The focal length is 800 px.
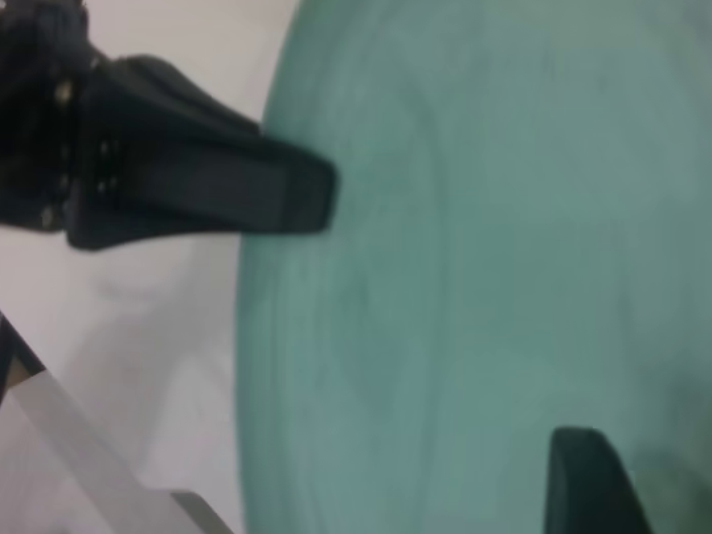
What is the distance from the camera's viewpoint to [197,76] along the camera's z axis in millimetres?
582

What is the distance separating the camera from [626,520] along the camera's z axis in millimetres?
95

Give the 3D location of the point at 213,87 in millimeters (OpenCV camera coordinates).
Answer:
(-98, -124, 562)

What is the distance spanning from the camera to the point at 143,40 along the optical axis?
2.137ft

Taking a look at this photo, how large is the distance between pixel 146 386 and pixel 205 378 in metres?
0.057

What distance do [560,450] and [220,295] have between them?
39.6cm

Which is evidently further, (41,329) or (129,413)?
(41,329)

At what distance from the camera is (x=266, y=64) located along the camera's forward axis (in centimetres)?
52.9

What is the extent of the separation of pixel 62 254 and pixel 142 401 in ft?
0.605

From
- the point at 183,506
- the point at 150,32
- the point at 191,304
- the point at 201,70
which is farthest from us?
the point at 150,32

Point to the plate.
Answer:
(527,267)

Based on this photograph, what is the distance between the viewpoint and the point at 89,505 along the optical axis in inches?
20.51

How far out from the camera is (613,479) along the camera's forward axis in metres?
0.105

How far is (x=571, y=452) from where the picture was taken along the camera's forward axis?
4.44 inches

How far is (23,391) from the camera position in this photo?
62.1 centimetres

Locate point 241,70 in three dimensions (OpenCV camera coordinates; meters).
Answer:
(-0.077, -0.132, 0.547)

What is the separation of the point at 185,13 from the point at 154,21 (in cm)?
4.3
